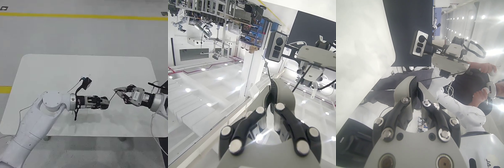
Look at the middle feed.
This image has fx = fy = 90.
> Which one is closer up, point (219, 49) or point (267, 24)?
Point (267, 24)
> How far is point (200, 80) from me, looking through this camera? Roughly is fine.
4.7 m
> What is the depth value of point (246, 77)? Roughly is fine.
5.0 m
